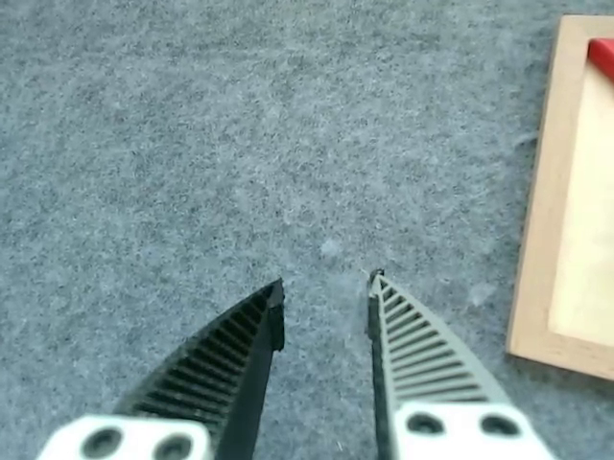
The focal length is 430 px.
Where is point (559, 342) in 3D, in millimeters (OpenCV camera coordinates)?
(75, 33, 129)

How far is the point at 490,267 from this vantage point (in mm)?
146

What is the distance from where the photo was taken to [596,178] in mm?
142

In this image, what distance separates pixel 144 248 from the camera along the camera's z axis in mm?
185

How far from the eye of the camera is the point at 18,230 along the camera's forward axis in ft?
0.676

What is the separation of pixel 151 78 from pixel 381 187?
12.4 centimetres

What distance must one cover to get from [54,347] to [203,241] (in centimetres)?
8.0

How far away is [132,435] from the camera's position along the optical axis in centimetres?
7.3

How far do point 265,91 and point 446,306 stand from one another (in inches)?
4.54

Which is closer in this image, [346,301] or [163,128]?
[346,301]

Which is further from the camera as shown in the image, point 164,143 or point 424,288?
point 164,143

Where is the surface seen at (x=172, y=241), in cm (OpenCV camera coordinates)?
(-5.6, 0.5, 18.2)

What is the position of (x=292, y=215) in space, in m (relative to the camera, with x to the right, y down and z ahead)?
(-0.005, -0.006, 0.170)

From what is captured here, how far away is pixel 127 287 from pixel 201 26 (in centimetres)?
12.6

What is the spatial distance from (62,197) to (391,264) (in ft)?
0.508

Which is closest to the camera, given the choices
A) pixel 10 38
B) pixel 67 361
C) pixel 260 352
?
pixel 260 352

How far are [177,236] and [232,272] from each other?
30 millimetres

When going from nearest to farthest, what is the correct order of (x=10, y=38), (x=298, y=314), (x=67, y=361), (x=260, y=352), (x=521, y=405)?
(x=260, y=352) < (x=521, y=405) < (x=298, y=314) < (x=67, y=361) < (x=10, y=38)

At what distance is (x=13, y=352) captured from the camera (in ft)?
0.622

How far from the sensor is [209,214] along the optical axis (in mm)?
180

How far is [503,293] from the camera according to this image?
14.3cm

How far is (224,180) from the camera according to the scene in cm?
18.2

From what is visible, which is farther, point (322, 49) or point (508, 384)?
point (322, 49)
